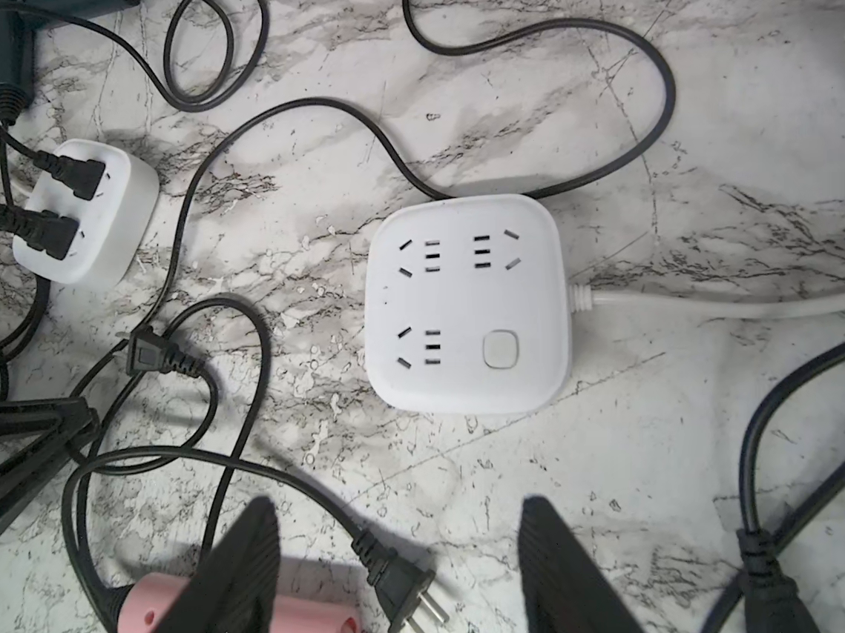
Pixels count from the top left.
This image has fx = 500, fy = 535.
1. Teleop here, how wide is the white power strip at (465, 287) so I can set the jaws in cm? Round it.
10 cm.
